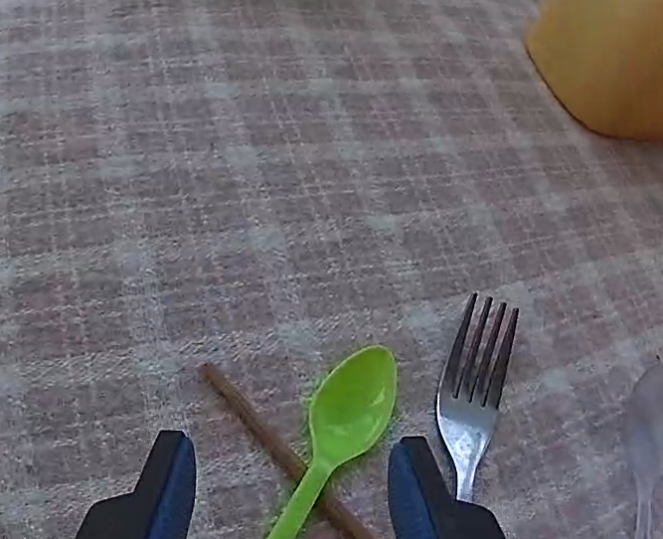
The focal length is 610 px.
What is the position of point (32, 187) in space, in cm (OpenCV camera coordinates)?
(-10.8, -3.1, 20.2)

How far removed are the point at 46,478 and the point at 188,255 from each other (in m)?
0.090

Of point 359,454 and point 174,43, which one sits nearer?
point 359,454

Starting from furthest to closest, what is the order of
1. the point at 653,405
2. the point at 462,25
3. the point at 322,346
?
the point at 462,25 → the point at 653,405 → the point at 322,346

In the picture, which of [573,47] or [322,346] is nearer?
[322,346]

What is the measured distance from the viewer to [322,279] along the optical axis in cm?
22.0

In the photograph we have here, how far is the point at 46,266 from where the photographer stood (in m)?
0.189

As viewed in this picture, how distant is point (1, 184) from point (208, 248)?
8.1 cm

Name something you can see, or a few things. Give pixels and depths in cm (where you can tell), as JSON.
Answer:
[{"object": "brown chopstick", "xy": [285, 454], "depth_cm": 18.0}, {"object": "metal fork", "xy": [469, 425], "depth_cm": 20.5}, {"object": "green plastic spoon", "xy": [285, 524], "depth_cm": 16.6}, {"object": "clear plastic spoon", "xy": [653, 454]}]

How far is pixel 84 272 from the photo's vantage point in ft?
0.632

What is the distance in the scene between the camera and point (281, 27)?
0.954ft

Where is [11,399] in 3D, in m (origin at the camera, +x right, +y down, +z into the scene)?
(-0.096, 0.039, 0.163)

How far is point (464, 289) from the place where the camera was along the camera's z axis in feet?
0.781

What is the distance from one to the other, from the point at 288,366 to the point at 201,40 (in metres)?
0.161

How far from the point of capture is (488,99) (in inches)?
12.20

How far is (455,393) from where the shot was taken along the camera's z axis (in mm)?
210

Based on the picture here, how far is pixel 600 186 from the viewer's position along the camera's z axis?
0.304 metres

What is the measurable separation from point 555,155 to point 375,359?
0.566ft
